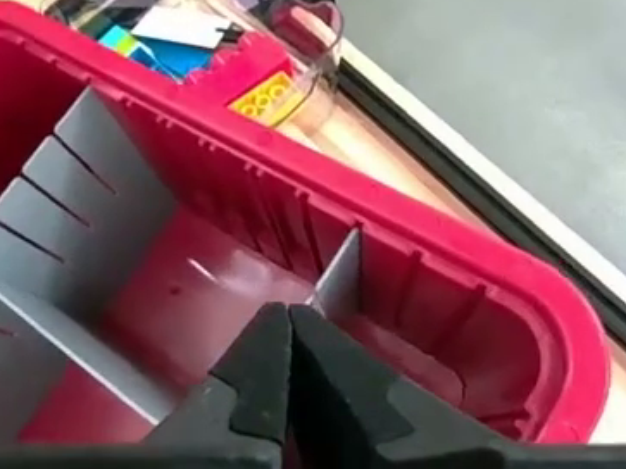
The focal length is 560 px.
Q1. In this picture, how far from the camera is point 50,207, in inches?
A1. Somewhere near 13.9 inches.

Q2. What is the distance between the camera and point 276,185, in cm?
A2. 30.3 centimetres, roughly.

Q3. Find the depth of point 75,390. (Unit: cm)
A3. Estimated at 45.2 centimetres.

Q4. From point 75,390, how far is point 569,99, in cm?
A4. Close to 133.6 centimetres.

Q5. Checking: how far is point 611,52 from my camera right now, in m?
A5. 1.450 metres, roughly.

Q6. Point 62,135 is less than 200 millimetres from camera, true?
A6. no

